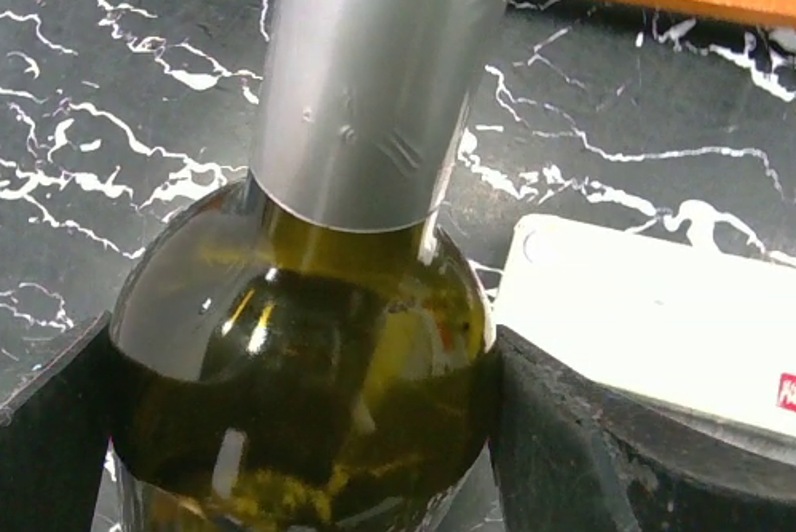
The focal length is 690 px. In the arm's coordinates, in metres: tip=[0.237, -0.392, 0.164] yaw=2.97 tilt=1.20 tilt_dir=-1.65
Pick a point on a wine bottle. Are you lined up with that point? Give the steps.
Wine bottle: pixel (305, 401)
Spot straight below the gripper: (298, 339)
Gap right in the picture ≈ 0.012 m
Gap up in the picture ≈ -0.018 m
Picture right, in the arm's axes = (cos(yaw), sin(yaw)) = (cos(2.97), sin(2.97)) = (-0.985, 0.171)
Picture up, in the arm's axes = (-sin(yaw), cos(yaw)) = (-0.171, -0.985)
Move = gap right * picture right + gap up * picture up = 0.012 * (-0.985, 0.171) + (-0.018) * (-0.171, -0.985) = (-0.009, 0.020) m
Goal = tip + move = (0.237, -0.392) + (-0.009, 0.020) = (0.228, -0.372) m
Distance to move = sqrt((-0.009)^2 + 0.020^2) = 0.022 m
Lined up (within 0.02 m)? 0.022 >= 0.02, so no
